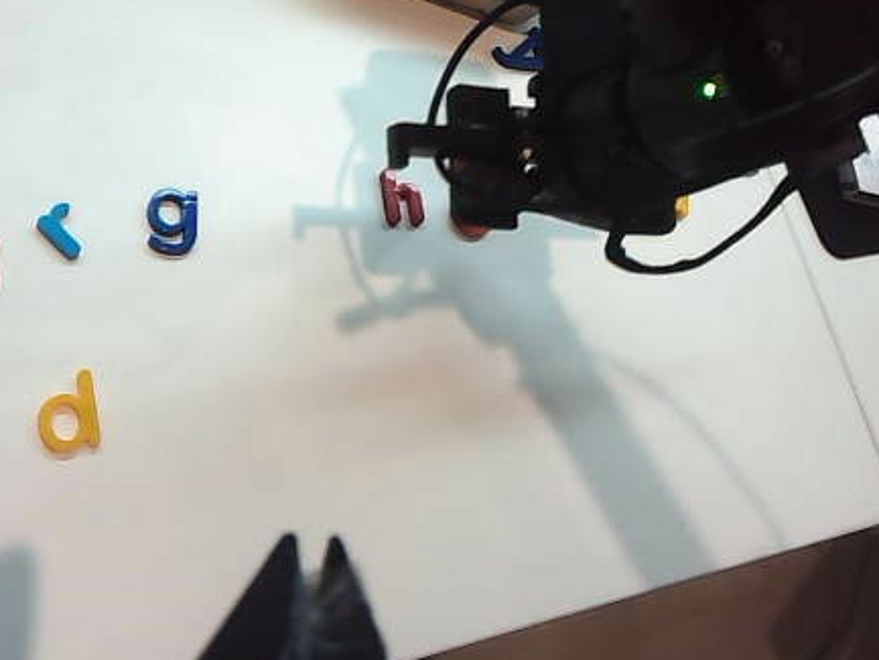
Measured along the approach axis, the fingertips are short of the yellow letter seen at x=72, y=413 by 23 centimeters.
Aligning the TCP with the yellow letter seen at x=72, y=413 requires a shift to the left.
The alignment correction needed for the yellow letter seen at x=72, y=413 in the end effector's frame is 13 centimeters to the left and 18 centimeters down.
